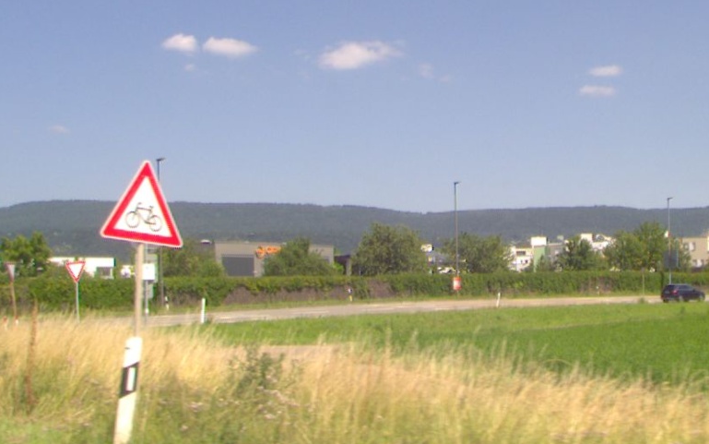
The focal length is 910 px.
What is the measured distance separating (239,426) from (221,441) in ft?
0.69

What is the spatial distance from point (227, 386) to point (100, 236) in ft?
8.97

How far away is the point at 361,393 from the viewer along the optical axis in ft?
30.7

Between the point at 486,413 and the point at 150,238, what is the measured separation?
11.3 feet

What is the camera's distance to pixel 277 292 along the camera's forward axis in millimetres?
70793

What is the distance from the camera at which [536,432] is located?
7444 mm

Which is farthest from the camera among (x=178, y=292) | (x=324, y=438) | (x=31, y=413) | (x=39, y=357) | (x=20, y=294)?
(x=178, y=292)

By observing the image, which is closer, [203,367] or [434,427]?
[434,427]

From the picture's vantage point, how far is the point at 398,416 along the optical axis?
836 centimetres

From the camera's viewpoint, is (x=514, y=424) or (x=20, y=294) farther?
(x=20, y=294)

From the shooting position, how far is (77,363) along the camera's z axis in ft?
38.3

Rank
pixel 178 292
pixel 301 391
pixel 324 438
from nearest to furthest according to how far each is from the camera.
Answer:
pixel 324 438, pixel 301 391, pixel 178 292

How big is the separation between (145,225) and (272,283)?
2445 inches

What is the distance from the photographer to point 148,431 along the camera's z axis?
7571mm

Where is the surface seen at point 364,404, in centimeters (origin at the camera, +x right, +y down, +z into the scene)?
(10, 159, 816)

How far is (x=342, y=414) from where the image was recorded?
27.4 feet

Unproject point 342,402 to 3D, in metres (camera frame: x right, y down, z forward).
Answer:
(-0.10, 1.65, 8.56)

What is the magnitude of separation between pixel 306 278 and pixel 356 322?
2600 centimetres

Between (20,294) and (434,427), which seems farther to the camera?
(20,294)

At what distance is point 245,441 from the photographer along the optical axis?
8.22 m

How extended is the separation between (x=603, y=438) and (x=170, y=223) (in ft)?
14.4

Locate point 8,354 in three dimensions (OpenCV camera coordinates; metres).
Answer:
(-4.99, 1.87, 13.54)

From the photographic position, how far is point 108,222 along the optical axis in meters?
8.52
